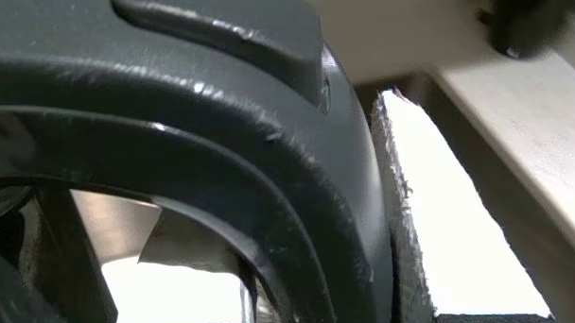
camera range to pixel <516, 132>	25 in
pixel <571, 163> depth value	24 in
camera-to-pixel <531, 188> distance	23 in
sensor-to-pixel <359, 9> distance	29 in
